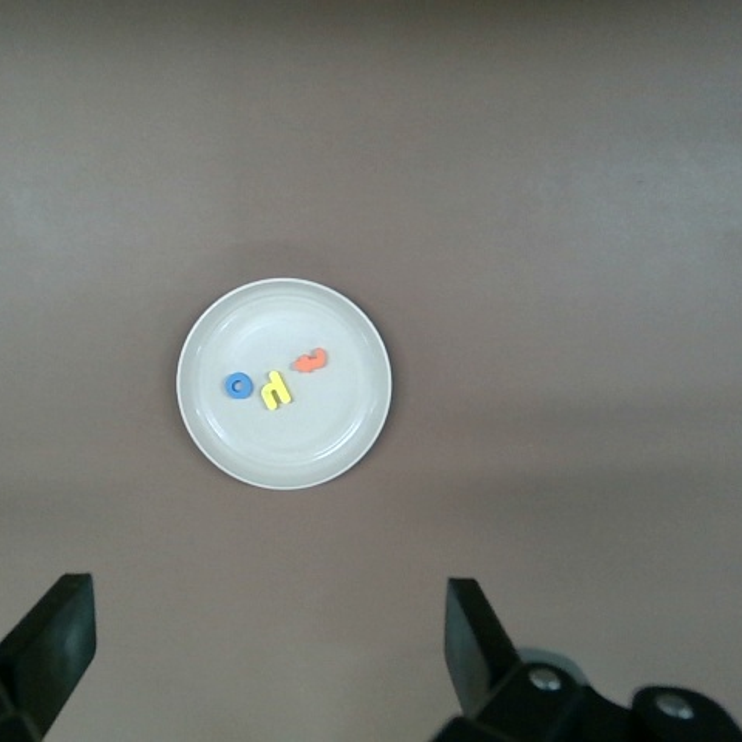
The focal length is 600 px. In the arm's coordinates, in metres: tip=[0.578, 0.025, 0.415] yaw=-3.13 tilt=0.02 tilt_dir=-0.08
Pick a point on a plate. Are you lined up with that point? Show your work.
Plate: pixel (285, 379)
Spot straight below the gripper: (307, 386)
Gap right in the picture: about -0.021 m
Gap up in the picture: about 0.007 m
Picture right, in the arm's axes = (cos(yaw), sin(yaw)) = (cos(-3.13), sin(-3.13)) = (-1.000, -0.012)
Picture up, in the arm's axes = (-sin(yaw), cos(yaw)) = (0.012, -1.000)
Move = gap right * picture right + gap up * picture up = -0.021 * (-1.000, -0.012) + 0.007 * (0.012, -1.000) = (0.021, -0.007) m
New position = tip + move = (0.578, 0.025) + (0.021, -0.007) = (0.599, 0.018) m
Length of the move = sqrt(0.021^2 + (-0.007)^2) = 0.022 m
Lined up (within 0.02 m)? 0.022 >= 0.02, so no
